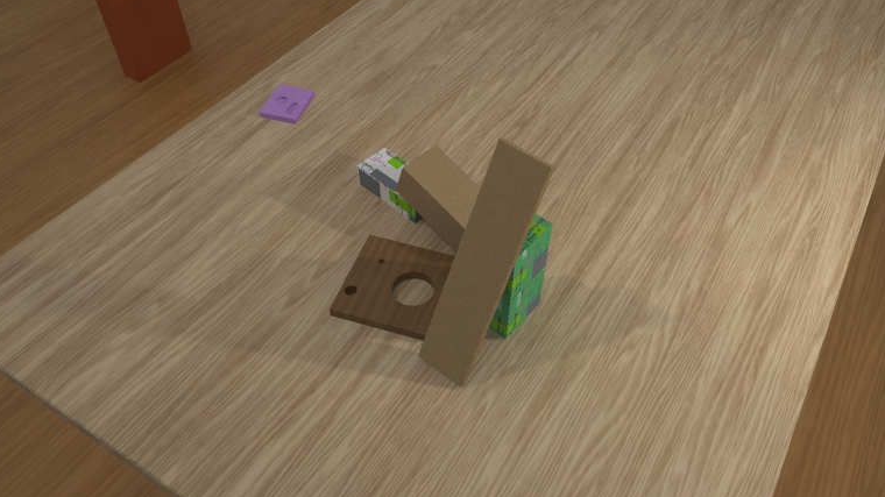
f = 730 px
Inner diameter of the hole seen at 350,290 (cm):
1.4 centimeters
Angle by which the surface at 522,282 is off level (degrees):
90°
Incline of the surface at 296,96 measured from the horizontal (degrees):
0°
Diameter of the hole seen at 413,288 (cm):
4.8 centimeters
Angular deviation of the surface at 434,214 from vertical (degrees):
0°
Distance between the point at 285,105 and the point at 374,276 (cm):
34.0 centimeters
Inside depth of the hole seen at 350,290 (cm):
1.1 centimeters
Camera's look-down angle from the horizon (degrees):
49°
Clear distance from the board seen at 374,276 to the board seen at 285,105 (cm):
24.5 centimeters
